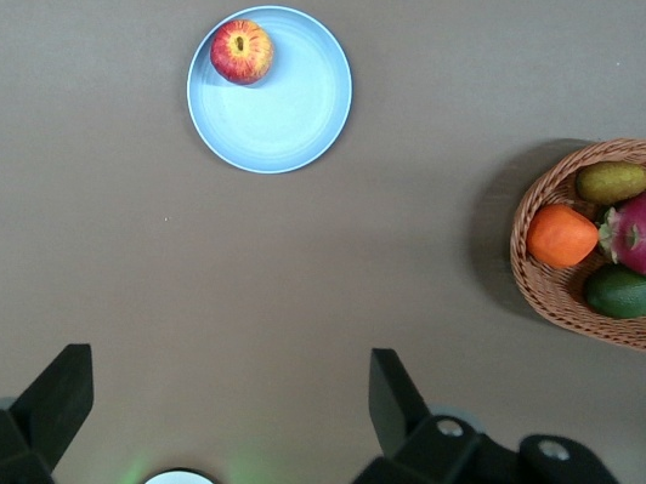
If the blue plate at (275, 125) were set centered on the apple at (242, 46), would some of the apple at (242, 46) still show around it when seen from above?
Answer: no
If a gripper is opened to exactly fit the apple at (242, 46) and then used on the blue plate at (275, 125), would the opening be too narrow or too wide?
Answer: too narrow
